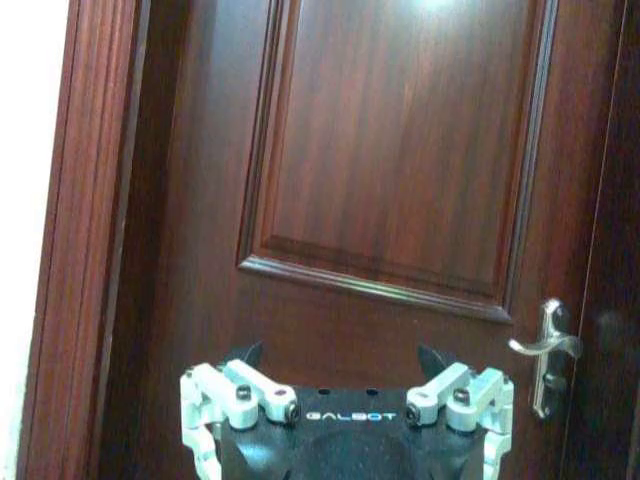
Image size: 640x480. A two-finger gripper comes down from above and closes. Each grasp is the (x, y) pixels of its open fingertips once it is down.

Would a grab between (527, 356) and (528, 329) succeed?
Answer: Yes

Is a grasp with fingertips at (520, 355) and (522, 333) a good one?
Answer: Yes

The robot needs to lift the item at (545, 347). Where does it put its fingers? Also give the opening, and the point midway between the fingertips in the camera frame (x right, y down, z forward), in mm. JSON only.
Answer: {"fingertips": [[539, 326], [545, 354]], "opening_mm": 35, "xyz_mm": [343, 115, 506]}

